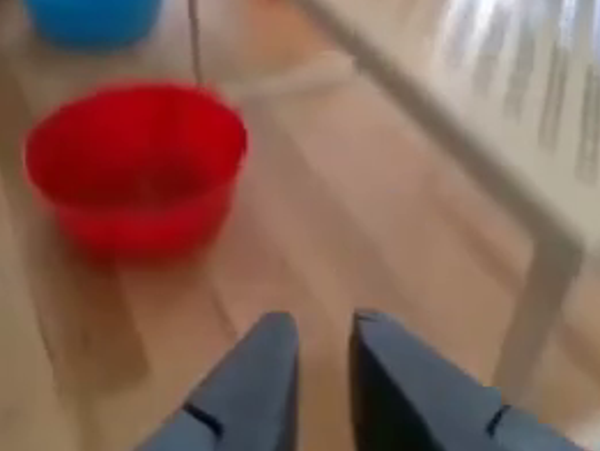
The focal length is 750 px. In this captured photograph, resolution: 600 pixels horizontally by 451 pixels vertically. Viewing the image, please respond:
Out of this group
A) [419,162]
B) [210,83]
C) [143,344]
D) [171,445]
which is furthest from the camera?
[210,83]

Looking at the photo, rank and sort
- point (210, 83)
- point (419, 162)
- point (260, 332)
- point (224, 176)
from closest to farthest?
point (260, 332) < point (224, 176) < point (419, 162) < point (210, 83)

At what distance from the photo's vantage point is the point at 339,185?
0.438 metres

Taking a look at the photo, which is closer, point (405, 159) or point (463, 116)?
point (463, 116)

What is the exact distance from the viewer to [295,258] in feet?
1.296

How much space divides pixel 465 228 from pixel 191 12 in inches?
8.07

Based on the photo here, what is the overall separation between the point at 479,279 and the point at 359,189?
89 millimetres

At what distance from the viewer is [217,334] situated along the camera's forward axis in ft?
1.169

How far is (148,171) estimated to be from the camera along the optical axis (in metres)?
0.442

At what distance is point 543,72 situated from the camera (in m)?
0.240

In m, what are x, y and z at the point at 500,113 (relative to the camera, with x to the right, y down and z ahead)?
(0.059, -0.033, 0.223)

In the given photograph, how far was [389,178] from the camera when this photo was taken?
1.458ft

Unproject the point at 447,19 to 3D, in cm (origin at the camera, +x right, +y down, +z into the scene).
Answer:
(5.1, -7.2, 26.4)

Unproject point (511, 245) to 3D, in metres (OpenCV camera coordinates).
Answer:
(0.112, 0.010, 0.405)

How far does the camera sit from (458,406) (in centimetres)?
7.6

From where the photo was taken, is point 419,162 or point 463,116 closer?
point 463,116

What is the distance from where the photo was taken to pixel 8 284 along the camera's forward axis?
37.6cm

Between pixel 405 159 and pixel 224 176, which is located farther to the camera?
pixel 405 159

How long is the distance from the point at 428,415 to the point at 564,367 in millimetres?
297

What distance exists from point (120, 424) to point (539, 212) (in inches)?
8.06

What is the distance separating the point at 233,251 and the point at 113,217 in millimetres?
73

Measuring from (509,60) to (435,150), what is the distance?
21.9 cm

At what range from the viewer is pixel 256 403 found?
2.96 inches
